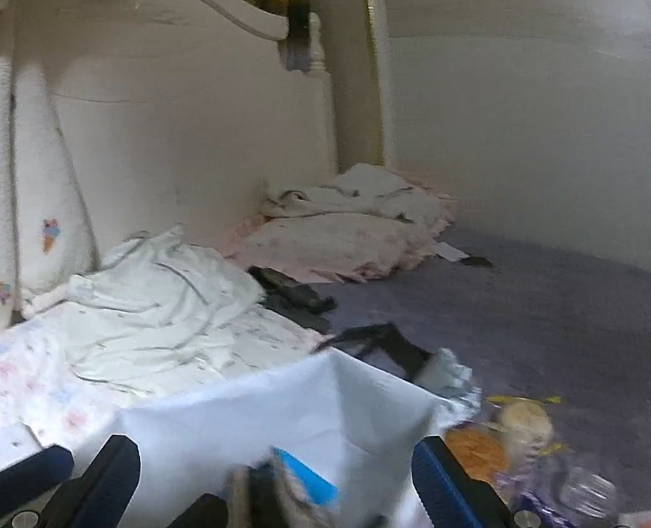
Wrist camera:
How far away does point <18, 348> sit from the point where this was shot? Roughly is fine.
~0.36 metres
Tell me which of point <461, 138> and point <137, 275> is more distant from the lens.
point <461, 138>
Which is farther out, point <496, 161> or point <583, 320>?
point <496, 161>
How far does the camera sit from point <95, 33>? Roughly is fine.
~0.49 metres
